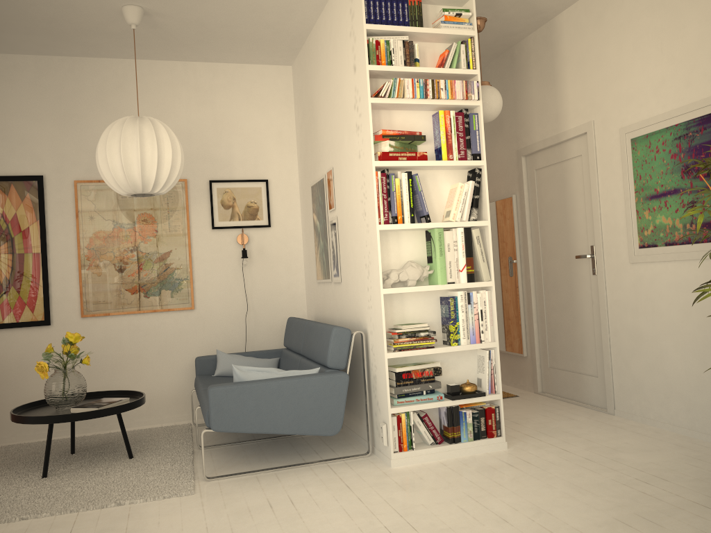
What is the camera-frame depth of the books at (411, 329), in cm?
356.0
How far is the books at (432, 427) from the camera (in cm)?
356.2
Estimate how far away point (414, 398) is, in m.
3.547
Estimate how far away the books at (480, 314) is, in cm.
368.0
